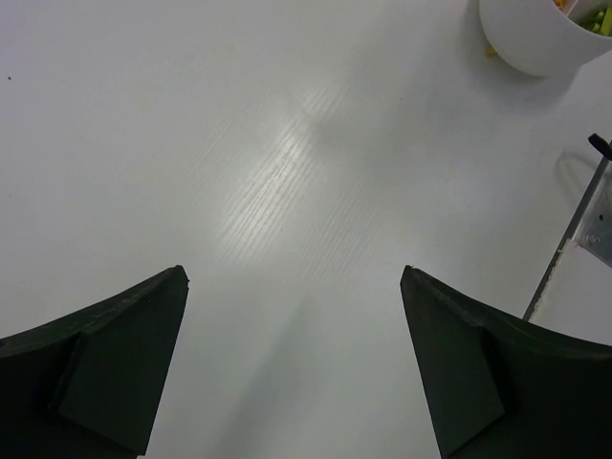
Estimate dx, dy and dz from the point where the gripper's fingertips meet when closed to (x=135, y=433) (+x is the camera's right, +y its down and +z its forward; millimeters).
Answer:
(-43, 40, -42)

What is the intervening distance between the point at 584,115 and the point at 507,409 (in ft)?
1.622

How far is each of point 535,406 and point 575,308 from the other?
0.426m

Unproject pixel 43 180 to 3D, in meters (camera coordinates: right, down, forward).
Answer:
(-0.229, -0.043, 0.320)

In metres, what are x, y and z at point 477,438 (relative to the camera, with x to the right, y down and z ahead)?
(0.038, 0.047, 0.084)

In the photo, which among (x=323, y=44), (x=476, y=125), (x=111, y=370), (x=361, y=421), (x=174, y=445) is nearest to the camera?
(x=111, y=370)

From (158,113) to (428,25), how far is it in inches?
11.85

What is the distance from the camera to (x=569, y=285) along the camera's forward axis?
1.326ft

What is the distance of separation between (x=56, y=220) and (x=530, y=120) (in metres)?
0.492

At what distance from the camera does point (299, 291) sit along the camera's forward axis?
353mm

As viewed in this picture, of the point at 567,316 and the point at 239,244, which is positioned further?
the point at 567,316

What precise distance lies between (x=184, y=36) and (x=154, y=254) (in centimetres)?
20.8

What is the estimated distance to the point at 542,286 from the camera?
1.329ft

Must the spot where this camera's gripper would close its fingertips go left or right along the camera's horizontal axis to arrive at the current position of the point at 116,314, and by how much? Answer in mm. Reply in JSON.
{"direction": "left", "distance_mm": 44}

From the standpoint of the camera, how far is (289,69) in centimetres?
37.1

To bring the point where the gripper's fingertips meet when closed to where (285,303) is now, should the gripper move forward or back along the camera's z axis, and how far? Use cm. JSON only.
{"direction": "forward", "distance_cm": 20.0}

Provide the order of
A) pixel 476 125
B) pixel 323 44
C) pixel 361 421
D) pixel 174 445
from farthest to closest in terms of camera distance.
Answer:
pixel 476 125, pixel 323 44, pixel 361 421, pixel 174 445

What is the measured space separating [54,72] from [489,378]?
40.3cm

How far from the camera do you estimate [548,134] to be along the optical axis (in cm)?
42.4

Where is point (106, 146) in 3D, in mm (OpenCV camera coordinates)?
(-181, -74, 332)

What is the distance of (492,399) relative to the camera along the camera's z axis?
0.252 ft

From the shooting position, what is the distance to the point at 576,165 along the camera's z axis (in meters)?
0.428

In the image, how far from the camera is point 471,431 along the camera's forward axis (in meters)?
0.087

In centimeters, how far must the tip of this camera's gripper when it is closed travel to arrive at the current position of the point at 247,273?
20.3

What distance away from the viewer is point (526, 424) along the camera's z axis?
0.066m

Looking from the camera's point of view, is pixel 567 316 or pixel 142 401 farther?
pixel 567 316

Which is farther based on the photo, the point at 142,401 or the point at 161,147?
the point at 161,147
